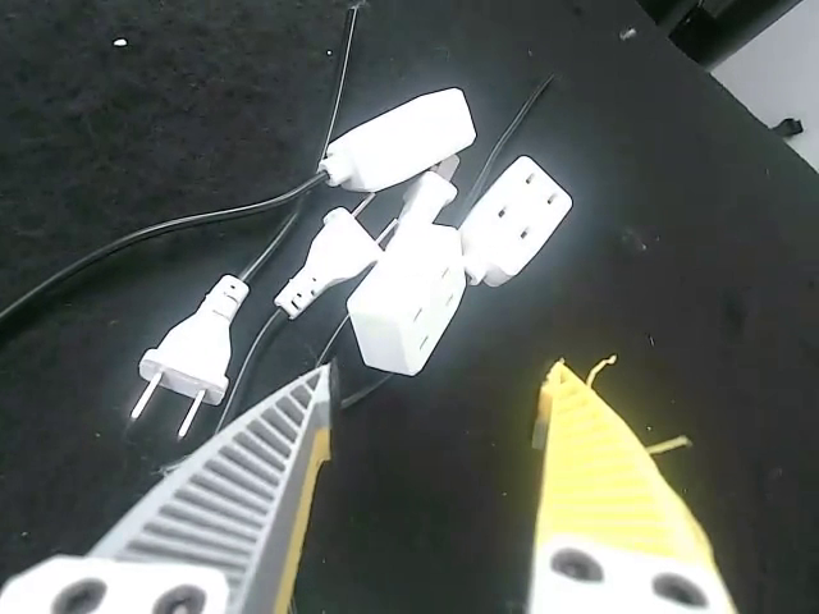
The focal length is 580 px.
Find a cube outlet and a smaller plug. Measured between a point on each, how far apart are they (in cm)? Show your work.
Cube outlet: pixel (407, 307), depth ≈ 17.4 cm
Smaller plug: pixel (326, 256), depth ≈ 19.5 cm
Gap across the image ≈ 3.1 cm
Depth gap = 19.5 - 17.4 = 2.1 cm
Straight-line distance = sqrt(gap across the image^2 + depth gap^2) = sqrt(3.1^2 + 2.1^2) = 3.7 cm
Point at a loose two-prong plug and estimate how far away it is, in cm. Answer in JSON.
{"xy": [192, 365], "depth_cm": 16.6}
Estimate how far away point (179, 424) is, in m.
0.166
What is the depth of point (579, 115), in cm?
29.2
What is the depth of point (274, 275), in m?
0.194
